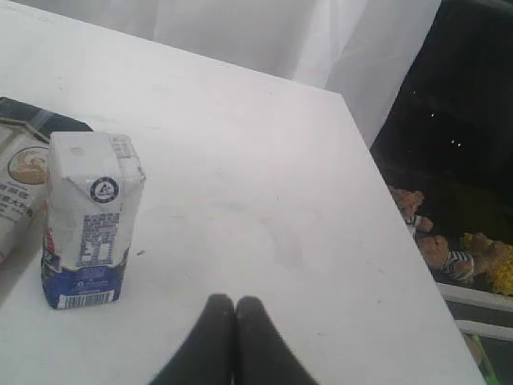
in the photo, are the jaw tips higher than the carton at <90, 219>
no
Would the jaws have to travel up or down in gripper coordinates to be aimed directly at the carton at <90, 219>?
down
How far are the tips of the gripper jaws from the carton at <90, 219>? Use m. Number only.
0.151
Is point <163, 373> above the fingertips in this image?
no
